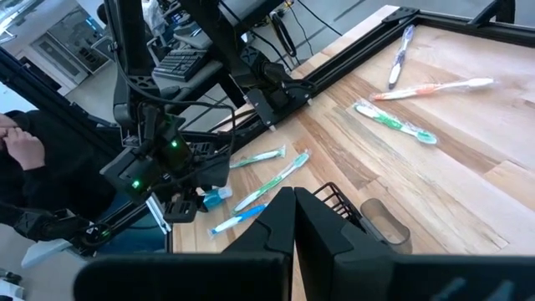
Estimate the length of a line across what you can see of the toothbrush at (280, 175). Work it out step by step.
Real size ≈ 18.7 cm
Endpoints: (232, 214), (308, 154)
Size in the image = √((308 − 232)² + (214 − 154)²) = 97 px
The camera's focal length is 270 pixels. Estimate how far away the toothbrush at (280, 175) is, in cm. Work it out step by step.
Distance = focal length × real size / size in the image = 270 × 18.7 / 97 = 52.1 cm
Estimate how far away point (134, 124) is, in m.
0.41
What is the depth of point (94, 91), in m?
4.72
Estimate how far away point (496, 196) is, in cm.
32.2
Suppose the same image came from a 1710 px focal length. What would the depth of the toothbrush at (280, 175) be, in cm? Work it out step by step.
Distance = focal length × real size / size in the image = 1710 × 18.7 / 97 = 329.7 cm
